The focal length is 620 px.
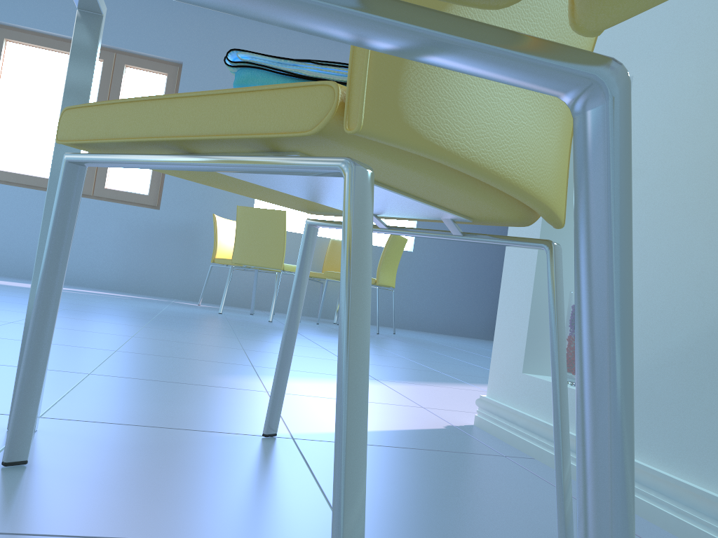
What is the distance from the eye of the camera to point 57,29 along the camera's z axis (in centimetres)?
498

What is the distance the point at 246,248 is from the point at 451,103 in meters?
3.59

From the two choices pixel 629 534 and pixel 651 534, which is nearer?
pixel 629 534

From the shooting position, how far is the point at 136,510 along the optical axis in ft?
1.89

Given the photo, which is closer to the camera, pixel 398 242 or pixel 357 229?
pixel 357 229

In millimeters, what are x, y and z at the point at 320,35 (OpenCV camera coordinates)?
(-13, -78, 207)

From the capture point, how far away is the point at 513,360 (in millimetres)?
1178

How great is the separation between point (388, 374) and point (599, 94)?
5.84ft

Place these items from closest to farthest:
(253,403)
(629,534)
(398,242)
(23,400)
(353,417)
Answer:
(629,534) → (353,417) → (23,400) → (253,403) → (398,242)

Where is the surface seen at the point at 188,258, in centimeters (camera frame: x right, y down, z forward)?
(-143, -9, 520)

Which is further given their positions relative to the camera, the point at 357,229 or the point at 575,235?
the point at 357,229

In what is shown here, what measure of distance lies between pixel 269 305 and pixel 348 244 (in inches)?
198

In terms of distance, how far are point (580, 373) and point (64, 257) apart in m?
0.58

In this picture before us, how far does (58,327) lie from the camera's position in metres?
1.95

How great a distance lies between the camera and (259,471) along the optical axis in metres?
0.75

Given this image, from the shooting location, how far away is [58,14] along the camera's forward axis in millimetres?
4980

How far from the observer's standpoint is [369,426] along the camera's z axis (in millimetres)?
1108

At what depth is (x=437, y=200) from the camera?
621mm

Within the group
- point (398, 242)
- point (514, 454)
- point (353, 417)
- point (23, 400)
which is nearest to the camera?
point (353, 417)

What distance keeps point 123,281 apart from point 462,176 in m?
4.97

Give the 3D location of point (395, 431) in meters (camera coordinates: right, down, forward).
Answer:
(0.06, 0.29, 1.10)

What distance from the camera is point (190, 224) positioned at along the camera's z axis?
205 inches

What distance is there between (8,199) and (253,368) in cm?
413
